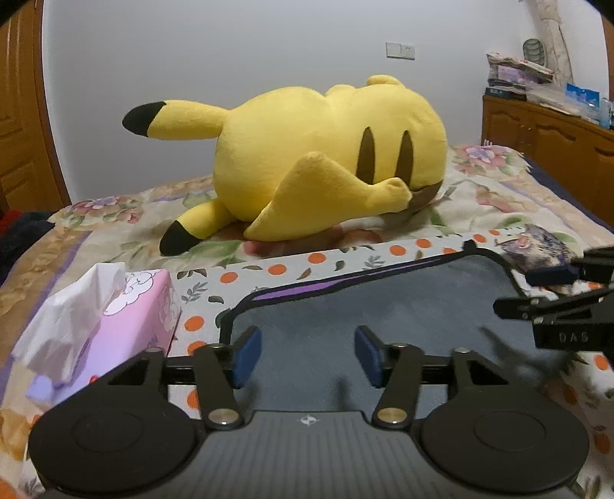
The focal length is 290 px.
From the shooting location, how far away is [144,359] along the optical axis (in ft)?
0.275

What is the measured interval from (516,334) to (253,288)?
0.262 metres

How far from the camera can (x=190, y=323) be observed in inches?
10.28

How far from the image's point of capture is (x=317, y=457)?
0.047 meters

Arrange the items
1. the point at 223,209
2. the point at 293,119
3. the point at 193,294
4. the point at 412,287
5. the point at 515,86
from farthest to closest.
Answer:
the point at 515,86 > the point at 223,209 > the point at 293,119 > the point at 193,294 > the point at 412,287

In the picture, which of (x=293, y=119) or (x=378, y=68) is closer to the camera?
(x=293, y=119)

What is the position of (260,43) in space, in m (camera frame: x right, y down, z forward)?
(-0.242, -1.075, 1.052)

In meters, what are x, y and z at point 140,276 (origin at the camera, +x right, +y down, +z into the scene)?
(-0.156, 0.009, 0.229)

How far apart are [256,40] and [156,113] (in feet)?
3.698

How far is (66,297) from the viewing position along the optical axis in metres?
0.131

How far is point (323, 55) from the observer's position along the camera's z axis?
113.5 centimetres

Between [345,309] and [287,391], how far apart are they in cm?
9.8

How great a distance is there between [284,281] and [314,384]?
0.142m

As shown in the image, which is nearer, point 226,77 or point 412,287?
point 412,287

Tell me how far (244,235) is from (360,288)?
0.214 m

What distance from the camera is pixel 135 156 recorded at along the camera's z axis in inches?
48.43

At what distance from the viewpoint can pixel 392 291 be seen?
26.9cm

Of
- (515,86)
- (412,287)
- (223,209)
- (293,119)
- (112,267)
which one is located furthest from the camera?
(515,86)

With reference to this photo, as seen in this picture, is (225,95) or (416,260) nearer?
(416,260)

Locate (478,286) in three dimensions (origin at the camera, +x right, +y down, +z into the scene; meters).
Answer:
(0.172, 0.021, 0.257)

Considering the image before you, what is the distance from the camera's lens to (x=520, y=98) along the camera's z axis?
104.5cm

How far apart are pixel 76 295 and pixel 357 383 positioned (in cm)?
20.2

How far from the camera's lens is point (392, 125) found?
1.226ft
